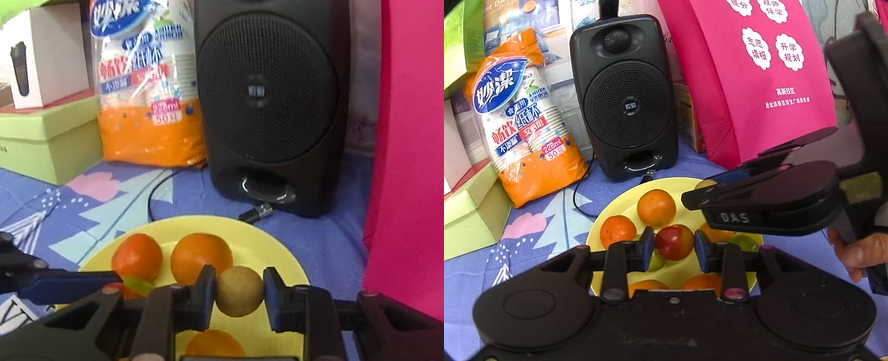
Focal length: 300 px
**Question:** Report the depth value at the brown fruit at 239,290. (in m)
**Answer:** Roughly 0.117 metres.

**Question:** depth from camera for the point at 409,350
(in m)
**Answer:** Roughly 0.051 metres.

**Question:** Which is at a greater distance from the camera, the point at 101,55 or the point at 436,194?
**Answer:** The point at 101,55.

